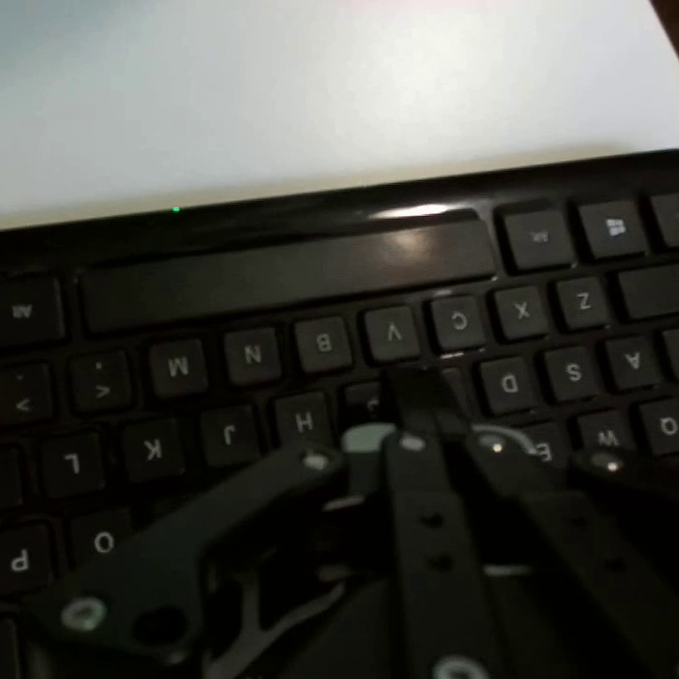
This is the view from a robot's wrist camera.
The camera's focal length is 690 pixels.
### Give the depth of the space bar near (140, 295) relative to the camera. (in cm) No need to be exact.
18

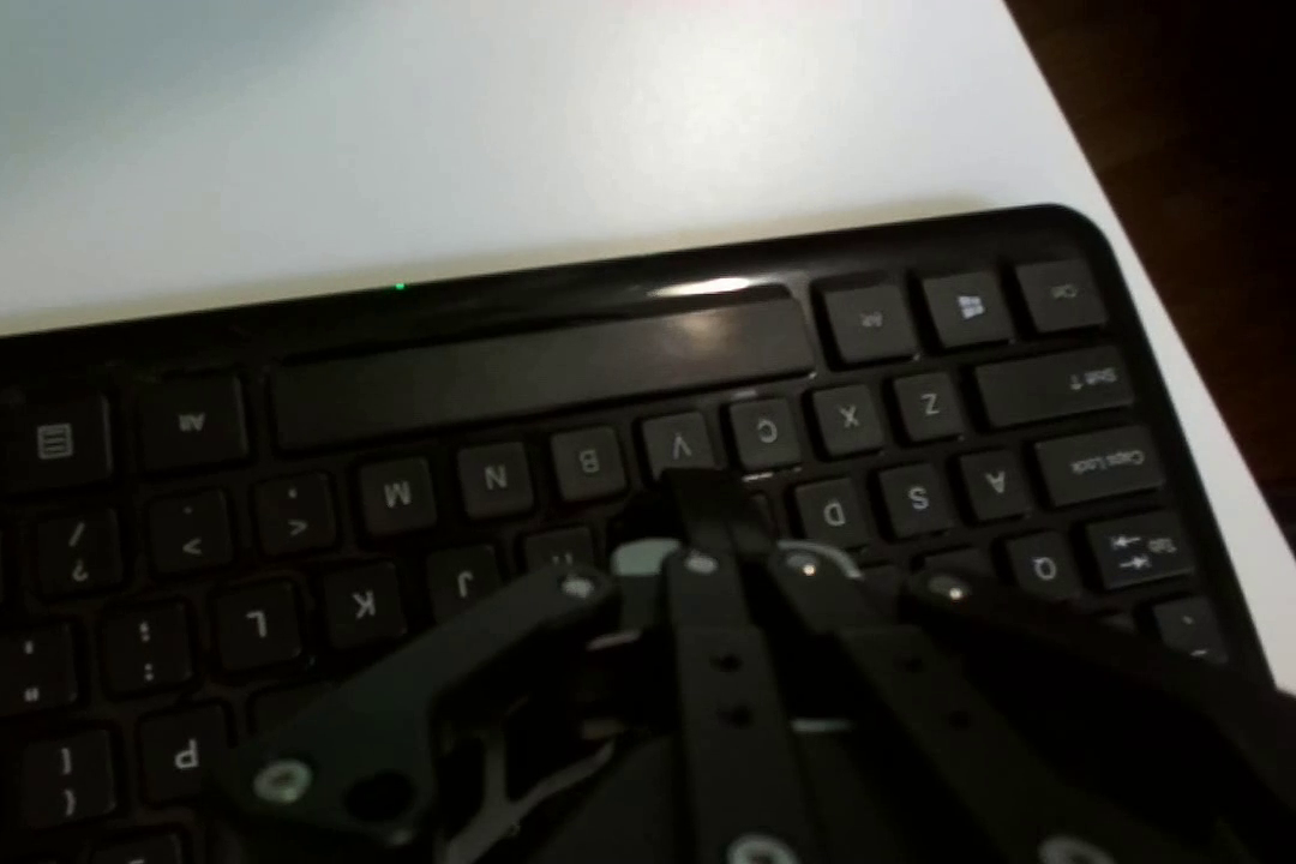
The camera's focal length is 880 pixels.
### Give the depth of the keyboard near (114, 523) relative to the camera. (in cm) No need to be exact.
16

